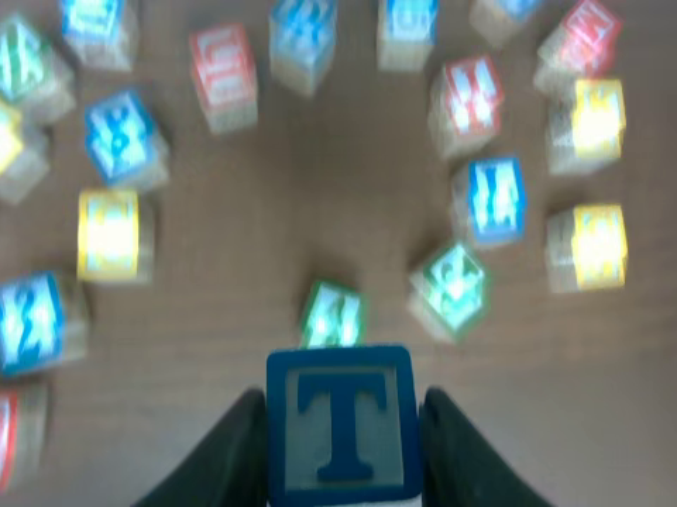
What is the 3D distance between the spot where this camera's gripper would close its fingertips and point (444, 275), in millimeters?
169

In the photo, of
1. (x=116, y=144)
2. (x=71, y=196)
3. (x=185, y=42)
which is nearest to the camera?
(x=116, y=144)

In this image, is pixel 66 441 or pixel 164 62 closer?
pixel 66 441

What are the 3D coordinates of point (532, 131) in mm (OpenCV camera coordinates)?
(129, -81, 305)

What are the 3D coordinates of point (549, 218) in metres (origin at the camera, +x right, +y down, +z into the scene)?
(0.136, -0.022, 0.295)

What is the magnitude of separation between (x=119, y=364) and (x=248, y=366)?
7.2 cm

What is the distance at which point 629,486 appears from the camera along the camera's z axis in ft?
0.896

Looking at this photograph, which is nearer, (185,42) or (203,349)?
(203,349)

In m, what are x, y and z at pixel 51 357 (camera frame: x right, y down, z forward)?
(-0.141, 0.051, 0.222)

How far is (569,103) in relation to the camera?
293mm

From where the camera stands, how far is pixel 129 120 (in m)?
0.245

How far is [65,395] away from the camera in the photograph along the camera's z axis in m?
0.248

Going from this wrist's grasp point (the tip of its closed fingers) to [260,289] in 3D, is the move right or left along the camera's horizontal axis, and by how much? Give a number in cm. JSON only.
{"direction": "left", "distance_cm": 4.4}

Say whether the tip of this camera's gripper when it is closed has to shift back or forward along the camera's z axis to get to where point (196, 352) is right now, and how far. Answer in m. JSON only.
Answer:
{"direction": "forward", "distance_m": 0.164}

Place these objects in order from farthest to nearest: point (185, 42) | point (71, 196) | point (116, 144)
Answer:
point (185, 42) > point (71, 196) > point (116, 144)

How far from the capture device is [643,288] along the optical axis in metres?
0.295

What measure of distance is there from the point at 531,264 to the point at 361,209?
0.113m

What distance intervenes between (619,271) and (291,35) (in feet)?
0.763

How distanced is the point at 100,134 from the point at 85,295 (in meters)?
0.090

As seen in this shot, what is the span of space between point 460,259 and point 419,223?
40 mm

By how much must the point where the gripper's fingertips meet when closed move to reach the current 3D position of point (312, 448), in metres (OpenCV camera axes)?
(-0.004, 0.003, -0.009)

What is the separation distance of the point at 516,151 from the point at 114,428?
0.294 meters

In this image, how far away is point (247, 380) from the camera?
0.259 metres

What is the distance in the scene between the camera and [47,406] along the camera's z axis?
0.806 ft

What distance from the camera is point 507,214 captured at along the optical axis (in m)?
0.260

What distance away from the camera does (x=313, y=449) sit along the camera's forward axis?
86 mm
